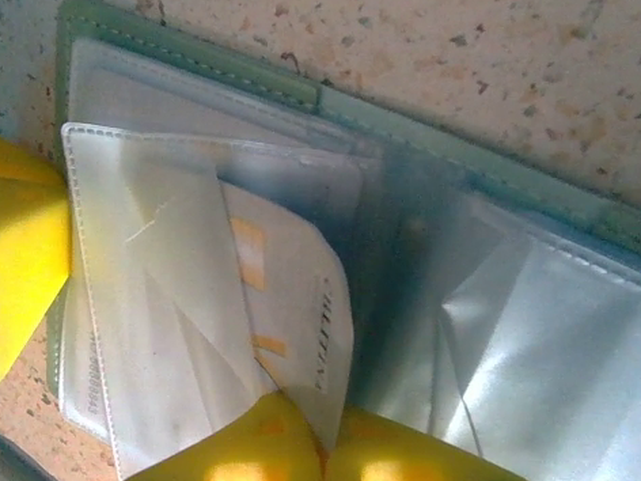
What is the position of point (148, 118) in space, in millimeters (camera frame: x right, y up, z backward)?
(-32, 22, -97)

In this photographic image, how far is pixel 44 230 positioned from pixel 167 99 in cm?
3.5

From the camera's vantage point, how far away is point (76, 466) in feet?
0.535

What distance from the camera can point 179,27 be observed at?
9.4cm

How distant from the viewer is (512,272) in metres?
0.073

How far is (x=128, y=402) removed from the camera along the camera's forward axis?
0.121 meters

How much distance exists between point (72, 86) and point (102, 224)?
30 mm

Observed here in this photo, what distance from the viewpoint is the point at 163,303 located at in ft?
0.342

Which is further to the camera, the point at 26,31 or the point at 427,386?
the point at 26,31

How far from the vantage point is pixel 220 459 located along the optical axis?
71mm

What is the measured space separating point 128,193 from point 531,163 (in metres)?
0.071

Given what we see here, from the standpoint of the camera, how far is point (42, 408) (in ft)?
0.527

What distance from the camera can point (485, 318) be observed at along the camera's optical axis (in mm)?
77

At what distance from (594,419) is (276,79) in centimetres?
7.0

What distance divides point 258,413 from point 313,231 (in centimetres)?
3.1

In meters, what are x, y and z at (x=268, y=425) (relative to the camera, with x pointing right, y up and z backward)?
(-0.008, -0.028, -0.081)

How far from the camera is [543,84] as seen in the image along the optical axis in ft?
0.233

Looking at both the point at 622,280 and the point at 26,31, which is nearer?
the point at 622,280

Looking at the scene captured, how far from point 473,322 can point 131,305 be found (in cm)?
6.9

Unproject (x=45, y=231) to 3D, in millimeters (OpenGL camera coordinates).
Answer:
(-53, 2, -102)

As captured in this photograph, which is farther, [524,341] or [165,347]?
[165,347]
